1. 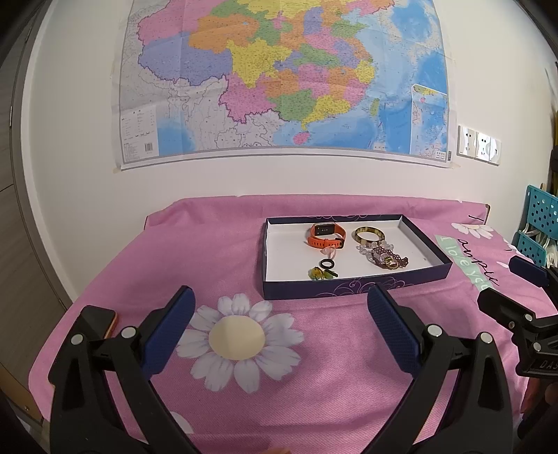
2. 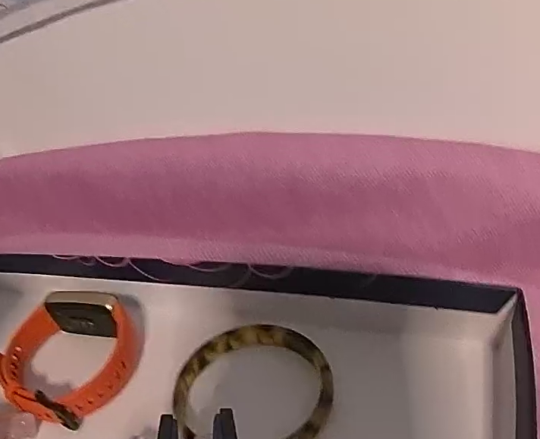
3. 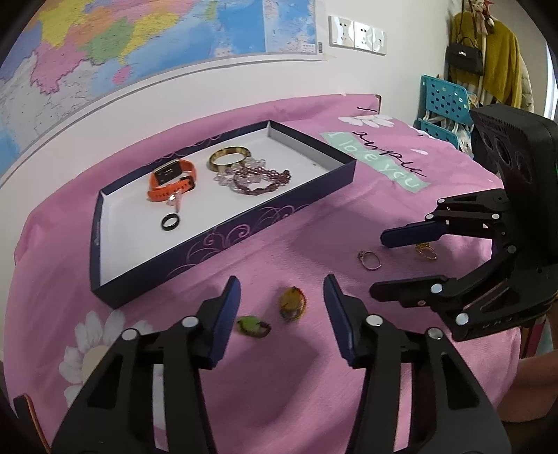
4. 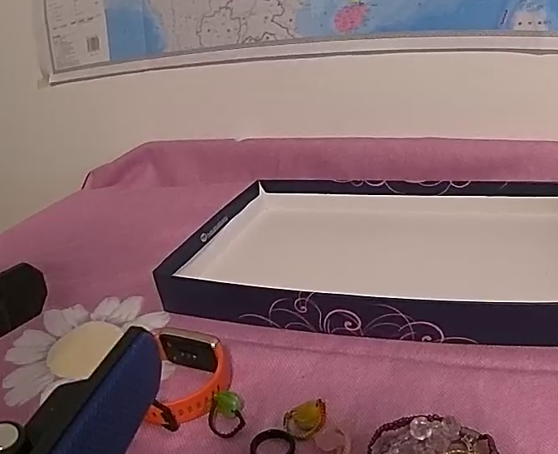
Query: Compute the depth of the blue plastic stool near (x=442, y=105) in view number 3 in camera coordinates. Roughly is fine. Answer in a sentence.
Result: I'd say 0.61 metres.
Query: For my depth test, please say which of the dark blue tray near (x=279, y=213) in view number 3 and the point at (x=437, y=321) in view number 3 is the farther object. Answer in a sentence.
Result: The dark blue tray near (x=279, y=213) in view number 3 is farther.
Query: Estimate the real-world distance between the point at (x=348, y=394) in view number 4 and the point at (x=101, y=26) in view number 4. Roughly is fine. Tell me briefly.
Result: Looks like 0.61 metres.
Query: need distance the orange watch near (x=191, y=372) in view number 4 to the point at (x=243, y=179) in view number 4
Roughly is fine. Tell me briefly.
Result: About 0.34 metres, straight-line.
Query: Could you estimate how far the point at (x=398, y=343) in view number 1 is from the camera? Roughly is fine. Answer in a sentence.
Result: Its depth is about 0.07 metres.
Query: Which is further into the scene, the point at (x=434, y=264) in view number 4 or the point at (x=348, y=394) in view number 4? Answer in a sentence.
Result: My answer is the point at (x=434, y=264) in view number 4.
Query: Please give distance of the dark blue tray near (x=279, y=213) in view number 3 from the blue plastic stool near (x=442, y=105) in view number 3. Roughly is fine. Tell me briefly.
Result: About 0.96 metres apart.
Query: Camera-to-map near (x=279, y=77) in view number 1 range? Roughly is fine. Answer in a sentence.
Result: The depth is 0.39 metres.
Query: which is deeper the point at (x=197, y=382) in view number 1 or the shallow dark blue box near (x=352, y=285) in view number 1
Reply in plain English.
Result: The shallow dark blue box near (x=352, y=285) in view number 1, I'd say.
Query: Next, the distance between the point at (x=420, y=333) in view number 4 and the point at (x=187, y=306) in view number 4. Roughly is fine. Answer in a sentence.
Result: That's roughly 0.16 metres.
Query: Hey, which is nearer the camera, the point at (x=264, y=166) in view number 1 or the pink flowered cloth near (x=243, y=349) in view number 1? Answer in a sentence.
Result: The pink flowered cloth near (x=243, y=349) in view number 1 is closest.
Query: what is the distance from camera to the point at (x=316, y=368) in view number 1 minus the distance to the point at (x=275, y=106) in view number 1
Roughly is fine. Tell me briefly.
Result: Just about -0.25 metres.
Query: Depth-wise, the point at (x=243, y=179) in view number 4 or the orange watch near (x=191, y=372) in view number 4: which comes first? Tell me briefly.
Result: The orange watch near (x=191, y=372) in view number 4, it seems.
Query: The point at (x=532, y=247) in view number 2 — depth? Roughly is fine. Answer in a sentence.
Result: That's 0.21 metres.
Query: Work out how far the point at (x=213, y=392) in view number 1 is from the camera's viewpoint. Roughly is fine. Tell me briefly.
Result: 0.15 metres from the camera.
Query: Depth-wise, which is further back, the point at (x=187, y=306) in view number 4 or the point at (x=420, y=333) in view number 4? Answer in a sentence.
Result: The point at (x=187, y=306) in view number 4 is farther.
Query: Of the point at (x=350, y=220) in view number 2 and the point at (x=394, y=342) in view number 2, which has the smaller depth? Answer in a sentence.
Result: The closer one is the point at (x=394, y=342) in view number 2.
